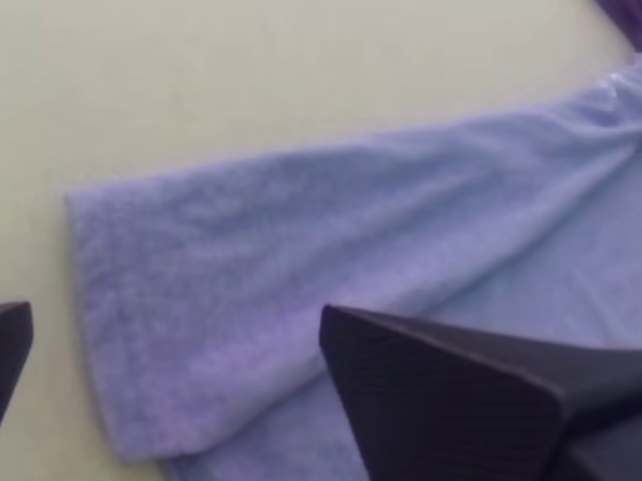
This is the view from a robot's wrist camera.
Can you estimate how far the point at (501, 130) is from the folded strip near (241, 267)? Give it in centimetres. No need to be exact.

Just about 18 centimetres.

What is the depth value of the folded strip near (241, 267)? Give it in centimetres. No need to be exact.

Looks like 20 centimetres.

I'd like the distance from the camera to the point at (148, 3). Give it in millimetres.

Roughly 225 millimetres from the viewpoint.

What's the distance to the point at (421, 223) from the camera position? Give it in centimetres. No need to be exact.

24 centimetres from the camera.

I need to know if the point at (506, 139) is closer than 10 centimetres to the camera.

no

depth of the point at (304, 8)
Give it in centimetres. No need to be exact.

It's about 27 centimetres away.

